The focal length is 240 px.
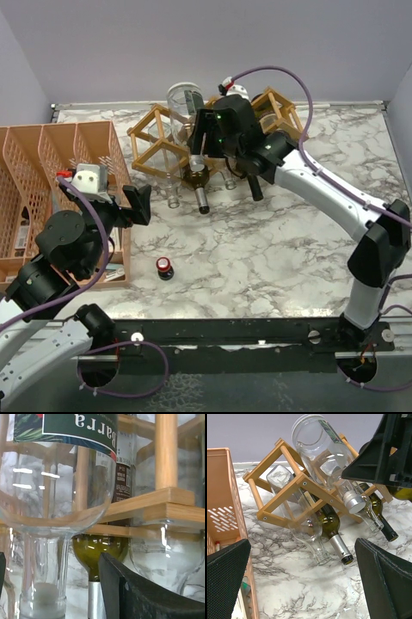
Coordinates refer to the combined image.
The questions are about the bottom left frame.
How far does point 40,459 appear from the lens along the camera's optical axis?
5.14 inches

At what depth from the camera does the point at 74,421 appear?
0.13 m

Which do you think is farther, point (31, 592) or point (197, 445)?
point (197, 445)

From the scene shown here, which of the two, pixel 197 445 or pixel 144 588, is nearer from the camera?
pixel 144 588

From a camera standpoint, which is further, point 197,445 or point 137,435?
point 137,435

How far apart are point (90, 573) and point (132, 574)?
19.5cm

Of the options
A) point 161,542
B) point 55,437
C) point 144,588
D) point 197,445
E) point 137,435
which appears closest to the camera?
point 144,588

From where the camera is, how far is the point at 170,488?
0.454ft

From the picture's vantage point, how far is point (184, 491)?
14.4cm

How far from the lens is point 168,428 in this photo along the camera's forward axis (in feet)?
0.50

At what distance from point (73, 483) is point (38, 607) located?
84 millimetres

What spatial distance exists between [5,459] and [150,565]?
152 millimetres

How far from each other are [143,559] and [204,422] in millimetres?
145

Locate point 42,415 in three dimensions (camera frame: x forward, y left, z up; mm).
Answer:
(127, 32, 55)

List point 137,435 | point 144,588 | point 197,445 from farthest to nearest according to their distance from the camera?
point 137,435, point 197,445, point 144,588

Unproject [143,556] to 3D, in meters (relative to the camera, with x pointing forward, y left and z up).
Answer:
(0.225, -0.036, -0.037)

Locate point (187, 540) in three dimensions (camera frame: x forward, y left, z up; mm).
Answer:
(216, -71, -21)

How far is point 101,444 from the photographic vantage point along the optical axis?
144 mm

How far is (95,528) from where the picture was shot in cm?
22.7

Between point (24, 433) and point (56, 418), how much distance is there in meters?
0.02

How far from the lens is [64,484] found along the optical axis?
0.14 meters

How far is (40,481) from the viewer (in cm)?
13.4

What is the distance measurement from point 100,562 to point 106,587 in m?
0.02
